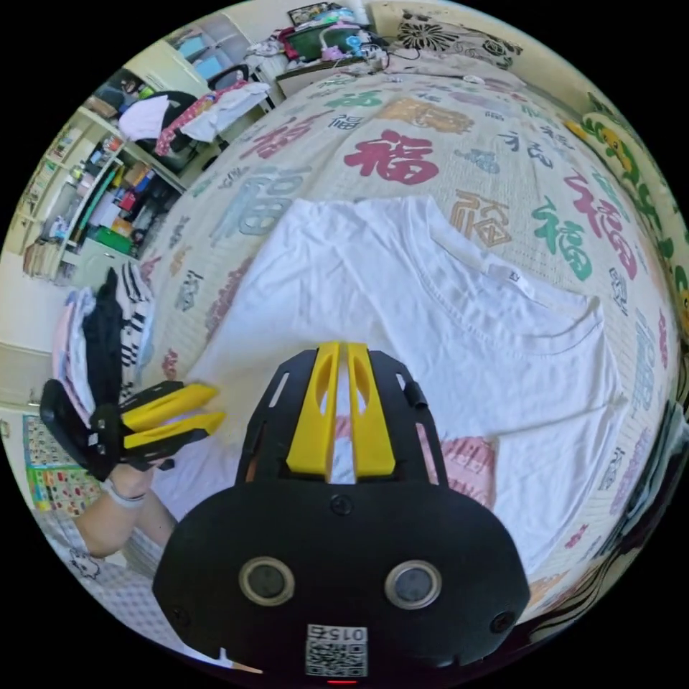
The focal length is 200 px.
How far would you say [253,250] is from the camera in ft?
0.78

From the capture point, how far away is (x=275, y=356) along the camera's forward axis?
0.678ft

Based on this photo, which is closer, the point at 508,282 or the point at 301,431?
the point at 301,431

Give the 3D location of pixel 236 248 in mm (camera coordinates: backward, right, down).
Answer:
(-248, -152, -143)

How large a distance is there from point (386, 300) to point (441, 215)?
12.3cm

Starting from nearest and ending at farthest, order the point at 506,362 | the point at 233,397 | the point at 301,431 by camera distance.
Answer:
the point at 301,431 < the point at 506,362 < the point at 233,397

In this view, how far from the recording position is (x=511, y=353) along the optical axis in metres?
0.15

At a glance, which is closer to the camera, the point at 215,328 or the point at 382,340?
the point at 382,340

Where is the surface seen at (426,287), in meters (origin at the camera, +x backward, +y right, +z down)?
(-0.177, 0.081, -0.058)

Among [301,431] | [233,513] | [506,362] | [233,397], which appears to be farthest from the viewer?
[233,397]

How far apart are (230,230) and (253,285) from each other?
0.13 m

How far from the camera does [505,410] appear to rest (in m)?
0.14

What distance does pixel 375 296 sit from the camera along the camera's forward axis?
0.621ft

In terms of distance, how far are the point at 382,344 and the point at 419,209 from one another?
163 millimetres

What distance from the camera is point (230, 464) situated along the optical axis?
8.10 inches

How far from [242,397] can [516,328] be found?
0.30 m

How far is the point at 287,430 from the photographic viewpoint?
0.07 m

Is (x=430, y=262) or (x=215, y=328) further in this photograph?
(x=215, y=328)

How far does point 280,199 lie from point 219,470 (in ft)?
1.28

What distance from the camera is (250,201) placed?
262mm

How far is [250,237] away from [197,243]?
145mm

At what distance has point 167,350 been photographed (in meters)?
0.26

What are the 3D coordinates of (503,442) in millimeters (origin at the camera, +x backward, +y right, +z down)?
(-140, 151, 88)
